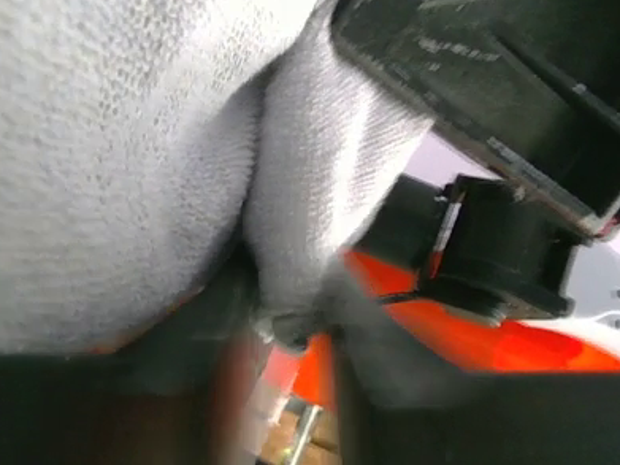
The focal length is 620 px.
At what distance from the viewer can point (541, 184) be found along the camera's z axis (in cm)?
14.4

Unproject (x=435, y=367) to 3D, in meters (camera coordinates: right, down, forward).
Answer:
(0.016, 0.017, 0.079)

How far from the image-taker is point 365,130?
0.13m

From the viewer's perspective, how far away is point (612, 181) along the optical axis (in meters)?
0.14

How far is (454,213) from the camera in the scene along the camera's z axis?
40.8 cm

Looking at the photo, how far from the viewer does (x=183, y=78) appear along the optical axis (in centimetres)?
8.6

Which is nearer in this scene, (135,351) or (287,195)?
(135,351)

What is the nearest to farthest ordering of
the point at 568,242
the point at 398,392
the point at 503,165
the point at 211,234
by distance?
1. the point at 398,392
2. the point at 211,234
3. the point at 503,165
4. the point at 568,242

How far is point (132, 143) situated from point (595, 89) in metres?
0.11

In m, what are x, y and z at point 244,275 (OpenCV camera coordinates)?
(-0.013, 0.008, 0.123)

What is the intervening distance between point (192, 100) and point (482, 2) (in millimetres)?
71

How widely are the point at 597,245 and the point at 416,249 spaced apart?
117 millimetres

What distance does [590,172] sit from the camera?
0.15 metres

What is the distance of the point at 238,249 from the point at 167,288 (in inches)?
1.14

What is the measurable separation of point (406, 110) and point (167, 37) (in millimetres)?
76

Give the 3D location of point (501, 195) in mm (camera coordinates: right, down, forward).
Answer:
(120, -23, 388)

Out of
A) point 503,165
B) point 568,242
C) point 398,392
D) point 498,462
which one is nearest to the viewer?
point 498,462

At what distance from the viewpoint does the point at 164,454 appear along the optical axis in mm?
64

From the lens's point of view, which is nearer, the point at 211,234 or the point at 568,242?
the point at 211,234

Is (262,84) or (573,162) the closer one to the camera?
(262,84)

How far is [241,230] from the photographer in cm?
13.0

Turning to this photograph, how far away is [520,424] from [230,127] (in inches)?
3.35

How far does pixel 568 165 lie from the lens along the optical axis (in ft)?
0.50
